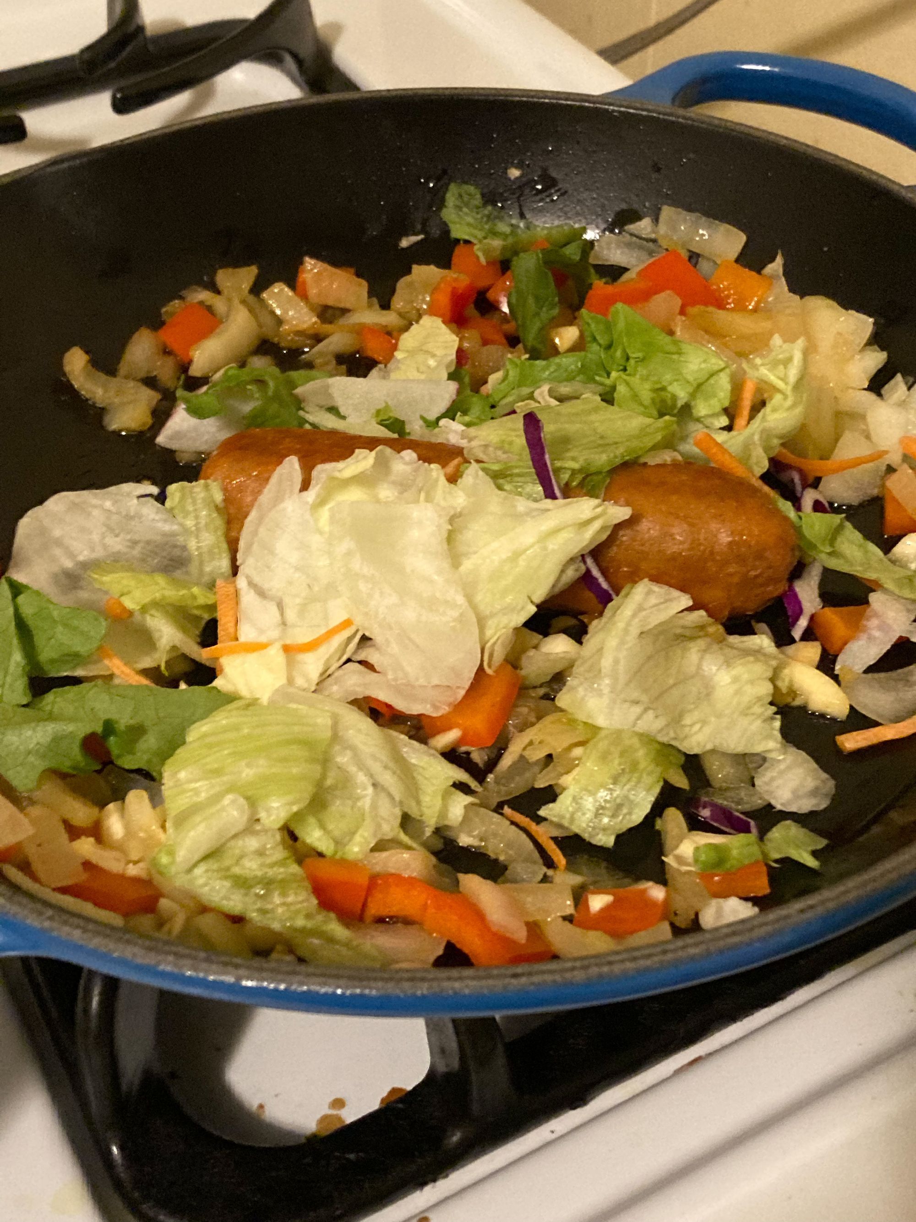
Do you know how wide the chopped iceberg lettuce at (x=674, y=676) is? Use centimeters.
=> Approx. 3.4 cm.
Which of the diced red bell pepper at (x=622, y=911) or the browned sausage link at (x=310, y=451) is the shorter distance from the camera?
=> The diced red bell pepper.
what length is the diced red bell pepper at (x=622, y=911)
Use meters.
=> Approx. 0.020 m.
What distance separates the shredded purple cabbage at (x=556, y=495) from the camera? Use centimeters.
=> Approx. 39.8 cm.
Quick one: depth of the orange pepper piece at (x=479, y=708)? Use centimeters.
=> Approx. 37.3 cm.
